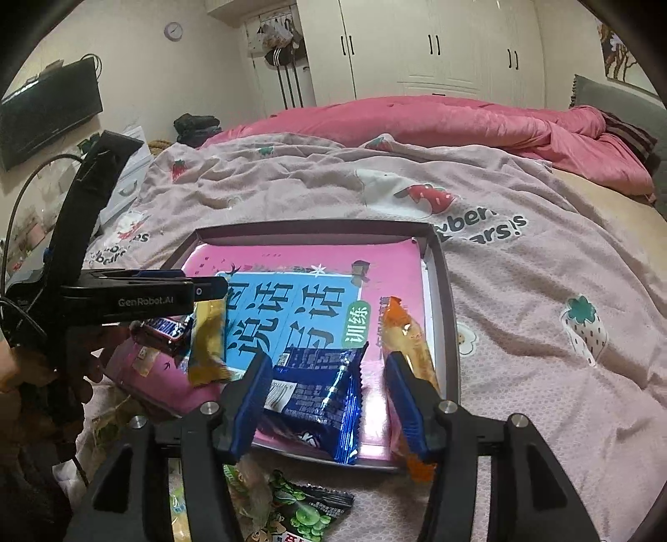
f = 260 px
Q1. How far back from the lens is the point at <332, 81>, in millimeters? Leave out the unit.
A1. 1855

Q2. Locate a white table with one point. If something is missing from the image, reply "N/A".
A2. N/A

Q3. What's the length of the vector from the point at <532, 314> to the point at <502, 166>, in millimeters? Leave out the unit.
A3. 360

